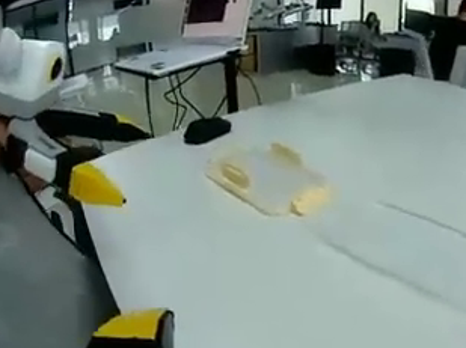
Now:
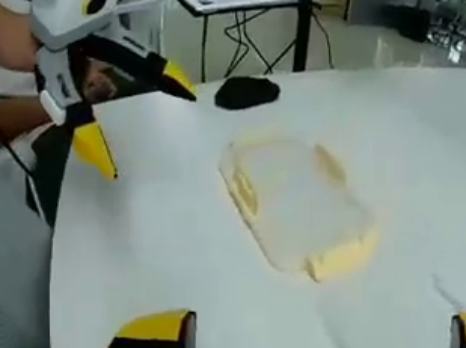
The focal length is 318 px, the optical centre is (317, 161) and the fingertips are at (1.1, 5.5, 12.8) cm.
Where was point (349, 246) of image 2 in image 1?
[316, 190]
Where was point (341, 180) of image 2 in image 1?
[298, 161]
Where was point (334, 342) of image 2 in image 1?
[327, 244]
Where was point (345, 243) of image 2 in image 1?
[314, 190]
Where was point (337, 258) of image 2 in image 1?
[311, 198]
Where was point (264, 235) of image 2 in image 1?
[256, 200]
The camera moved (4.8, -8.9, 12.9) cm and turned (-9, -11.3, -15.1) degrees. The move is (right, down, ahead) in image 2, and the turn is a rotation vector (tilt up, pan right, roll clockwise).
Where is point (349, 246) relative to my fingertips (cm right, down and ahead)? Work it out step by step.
In image 1: (316, 190)
Lens distortion: small
With the camera's turn undone = (316, 190) rotated by (9, 11.3, 15.1) degrees = (378, 148)
Disparity in y = 148 − 246 = -98 px
Pixels from centre = 148 − 161 = -13 px
Depth = (focal length × move down − pixels from centre × move ahead) ÷ disparity = (318 × (-8.9) − (-13) × 12.9) ÷ (-98) = (-2830.2 − (-167.7)) ÷ (-98) = -2662.5 ÷ (-98) = 27.2 cm
Right of the camera ≈ 2.8 cm
Down from the camera ≈ 7.4 cm
From the fingertips = (right, down, depth) − fingertips = (2.8, 7.4, 27.2) − (1.1, 5.5, 12.8) = (1.7, 1.9, 14.4) cm
If I closed now, would that point be between the fingertips? no
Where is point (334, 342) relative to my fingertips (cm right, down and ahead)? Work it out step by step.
In image 1: (327, 244)
Lens distortion: too large to triangulate
Depth by eye ≈ 20.4 cm
Right of the camera ≈ 1.2 cm
Down from the camera ≈ 13.1 cm
From the fingertips = (right, down, depth) − fingertips = (1.2, 13.1, 20.4) − (1.1, 5.5, 12.8) = (0.1, 7.6, 7.6) cm
If I closed now, would that point be between the fingertips? no
